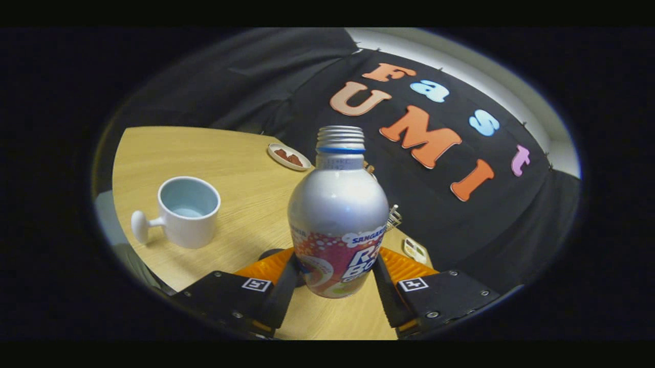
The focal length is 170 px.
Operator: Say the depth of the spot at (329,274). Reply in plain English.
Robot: 10.4 cm from the camera.
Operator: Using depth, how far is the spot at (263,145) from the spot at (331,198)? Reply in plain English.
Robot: Just about 75.1 cm.
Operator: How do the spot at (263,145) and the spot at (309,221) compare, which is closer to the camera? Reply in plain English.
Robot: The spot at (309,221) sits closer.
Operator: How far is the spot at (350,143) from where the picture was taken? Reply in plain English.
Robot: About 9.1 cm from the camera.
